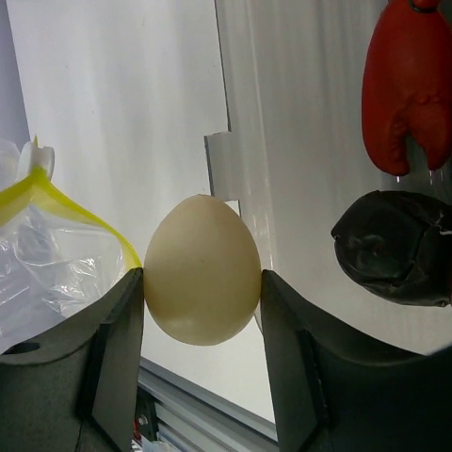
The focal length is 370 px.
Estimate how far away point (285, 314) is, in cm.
9.7
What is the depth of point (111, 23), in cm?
42.0
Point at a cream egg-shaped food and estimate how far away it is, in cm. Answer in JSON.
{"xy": [201, 263], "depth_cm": 12.7}
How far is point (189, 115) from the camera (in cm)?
33.9
